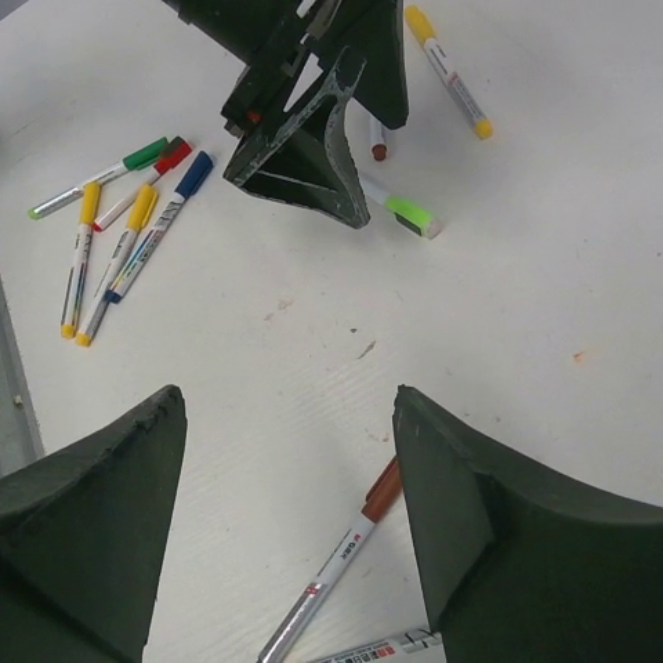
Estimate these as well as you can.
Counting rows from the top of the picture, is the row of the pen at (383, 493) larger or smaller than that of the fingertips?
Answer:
larger
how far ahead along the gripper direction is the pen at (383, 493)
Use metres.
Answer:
0.038
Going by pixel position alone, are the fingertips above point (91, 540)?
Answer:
yes
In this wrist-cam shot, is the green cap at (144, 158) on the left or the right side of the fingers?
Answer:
left
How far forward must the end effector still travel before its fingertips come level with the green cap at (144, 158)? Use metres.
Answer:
0.321
